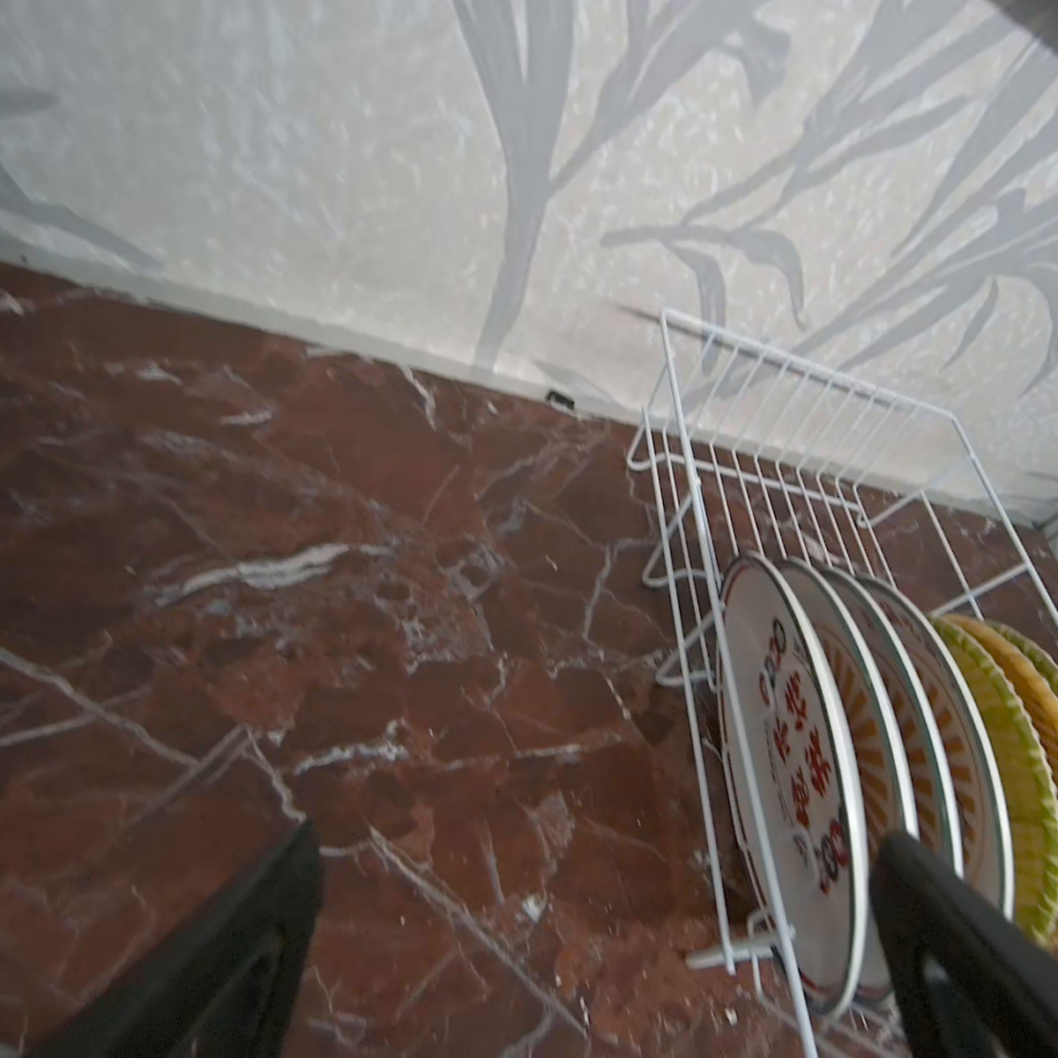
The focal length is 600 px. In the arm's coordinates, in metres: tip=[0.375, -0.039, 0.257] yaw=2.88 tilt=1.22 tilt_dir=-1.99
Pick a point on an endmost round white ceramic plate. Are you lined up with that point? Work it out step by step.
Endmost round white ceramic plate: at (783, 714)
Where the gripper would land, going straight down: (378, 1004)
Gap right in the image ≈ 0.158 m
Gap up in the image ≈ 0.105 m
Image right, in the arm's axes = (cos(yaw), sin(yaw)) = (cos(2.88), sin(2.88)) = (-0.966, 0.259)
Image up, in the arm's axes = (-sin(yaw), cos(yaw)) = (-0.259, -0.966)
Move = gap right × image right + gap up × image up = 0.158 × (-0.966, 0.259) + 0.105 × (-0.259, -0.966) = (-0.180, -0.061) m
Goal = tip + move = (0.375, -0.039) + (-0.180, -0.061) = (0.195, -0.100) m
Length of the move = √((-0.180)² + (-0.061)²) = 0.190 m
Lined up (within 0.02 m)? 0.190 ≥ 0.02, so no
